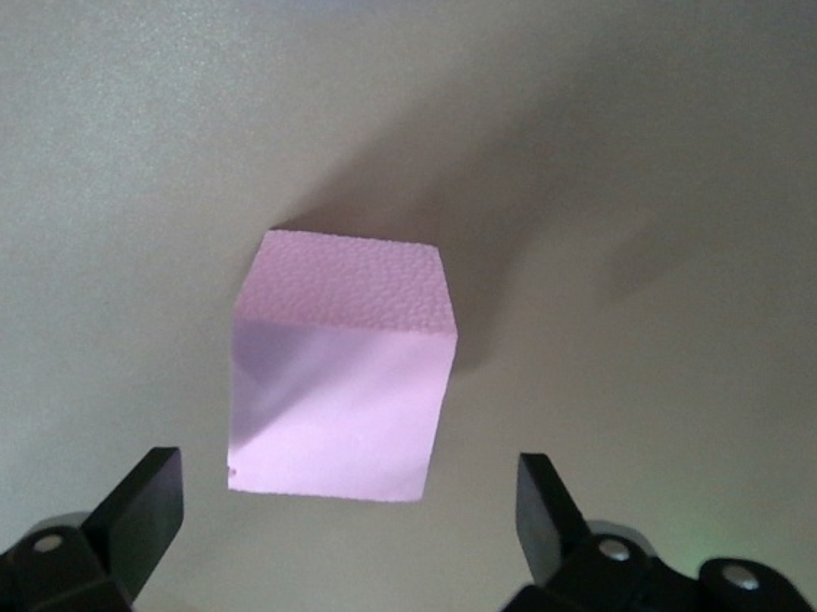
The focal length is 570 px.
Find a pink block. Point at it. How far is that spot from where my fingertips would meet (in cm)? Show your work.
Where the fingertips would meet: at (350, 482), depth ≈ 16.4 cm
Pink block: at (343, 342), depth ≈ 14.9 cm
Ahead = object depth - fingertip depth = 14.9 - 16.4 = -1.5 cm
Right of the fingertips ≈ -0.1 cm
Down from the fingertips ≈ -4.3 cm
Total distance = √(ahead² + right² + down²) = √((-1.5)² + (-0.1)² + (-4.3)²) = 4.6 cm
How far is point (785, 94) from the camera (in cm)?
18.2
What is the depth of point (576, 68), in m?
0.177
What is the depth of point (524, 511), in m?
0.142
